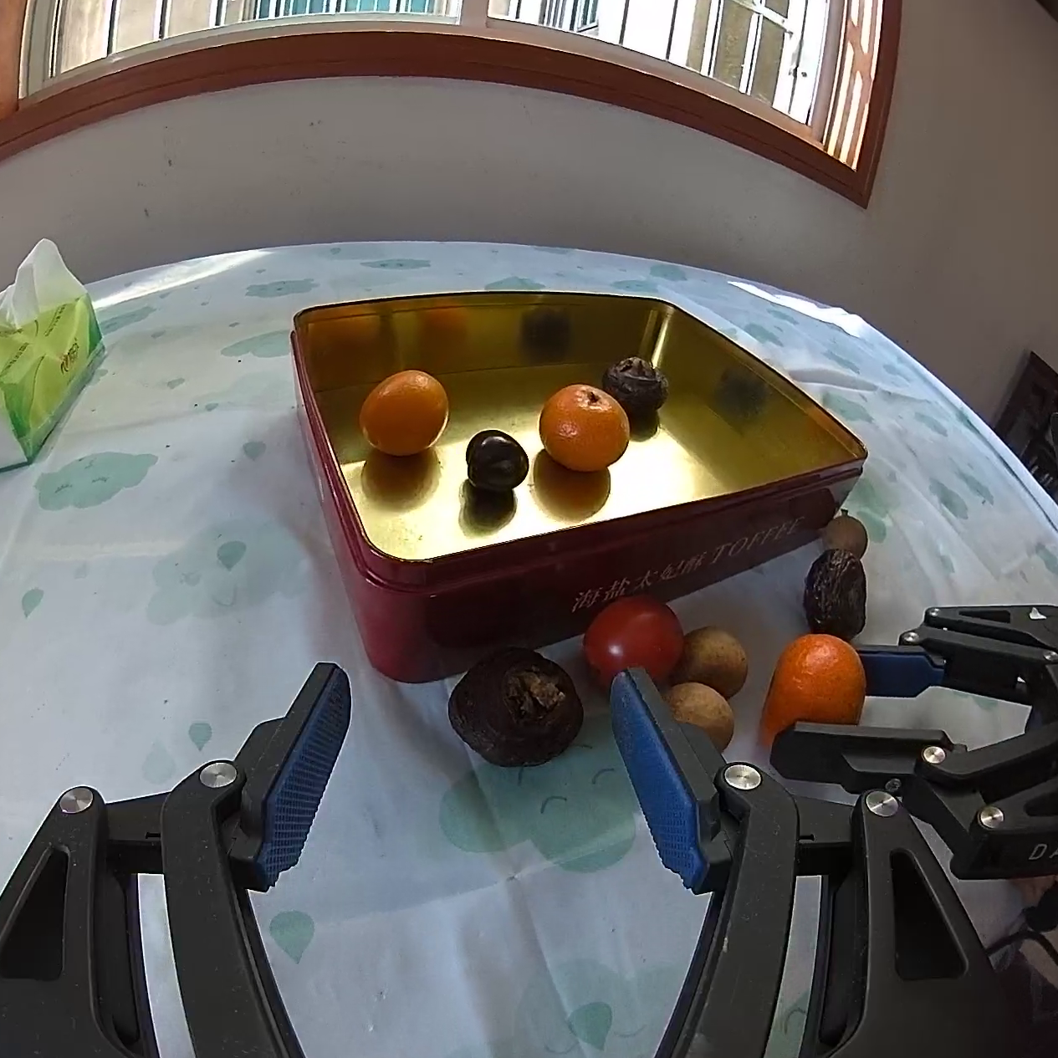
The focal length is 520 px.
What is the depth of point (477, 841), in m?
0.115
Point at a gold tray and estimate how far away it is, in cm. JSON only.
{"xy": [733, 426], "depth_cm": 27.7}
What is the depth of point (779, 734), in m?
0.119
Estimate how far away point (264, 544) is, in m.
0.179
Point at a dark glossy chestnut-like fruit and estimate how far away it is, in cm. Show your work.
Position in the image: (497, 461)
Edge pixels: (466, 461), (529, 461)
Size in pixels = 529 − 466 = 63 px
Real size ≈ 2.5 cm
Distance from the camera = focal length × real size / size in pixels = 520 × 2.5 / 63 = 20.6 cm
